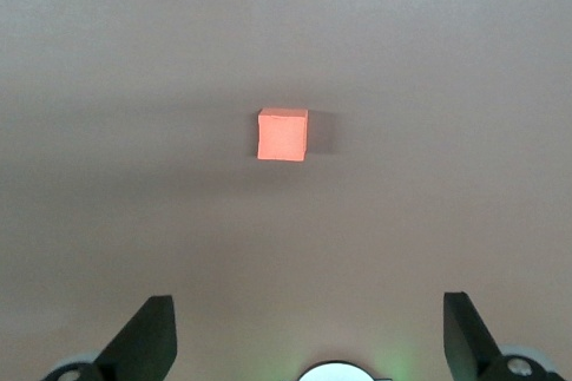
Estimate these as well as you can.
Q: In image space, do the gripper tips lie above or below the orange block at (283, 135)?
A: below
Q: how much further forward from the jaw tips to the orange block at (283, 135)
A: 43.9 centimeters
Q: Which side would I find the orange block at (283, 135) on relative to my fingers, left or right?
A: left
